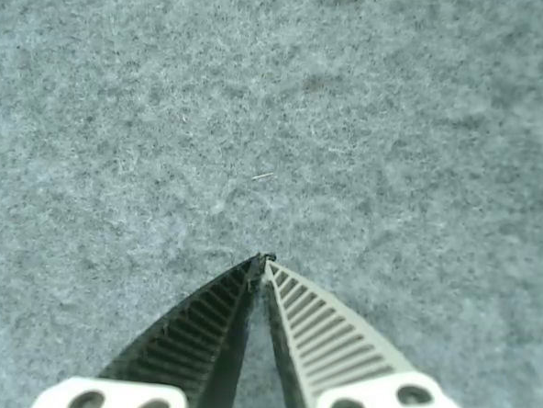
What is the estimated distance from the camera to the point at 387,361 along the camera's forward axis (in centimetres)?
8.3

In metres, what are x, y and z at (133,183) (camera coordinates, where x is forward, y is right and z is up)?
(0.150, -0.050, 0.007)

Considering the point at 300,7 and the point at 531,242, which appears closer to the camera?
the point at 531,242

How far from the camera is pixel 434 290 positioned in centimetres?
12.9

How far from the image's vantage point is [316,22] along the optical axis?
0.144m

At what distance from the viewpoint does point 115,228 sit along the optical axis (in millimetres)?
149

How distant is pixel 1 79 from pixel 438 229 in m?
0.173

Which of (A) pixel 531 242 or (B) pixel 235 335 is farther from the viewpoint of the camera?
(A) pixel 531 242

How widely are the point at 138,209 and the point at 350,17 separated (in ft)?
0.326

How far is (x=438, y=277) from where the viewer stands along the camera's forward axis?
0.423 ft

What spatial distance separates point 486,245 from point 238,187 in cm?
8.1

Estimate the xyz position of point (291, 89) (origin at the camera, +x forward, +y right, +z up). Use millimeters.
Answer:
(143, 7, 39)

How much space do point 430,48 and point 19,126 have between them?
0.153 m

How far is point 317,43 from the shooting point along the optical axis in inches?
5.64

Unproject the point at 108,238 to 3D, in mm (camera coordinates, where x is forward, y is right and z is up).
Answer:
(149, -58, -12)

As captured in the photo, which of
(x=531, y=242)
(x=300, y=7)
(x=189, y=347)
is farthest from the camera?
(x=300, y=7)

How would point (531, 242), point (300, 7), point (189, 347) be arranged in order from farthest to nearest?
point (300, 7) > point (531, 242) > point (189, 347)

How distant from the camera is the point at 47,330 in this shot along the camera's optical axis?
0.149 m

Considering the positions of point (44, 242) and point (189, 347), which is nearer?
point (189, 347)

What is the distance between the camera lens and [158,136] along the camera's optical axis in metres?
0.150

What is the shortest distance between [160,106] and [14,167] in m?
0.062

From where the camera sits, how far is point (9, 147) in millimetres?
160

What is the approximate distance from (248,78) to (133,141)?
0.156ft
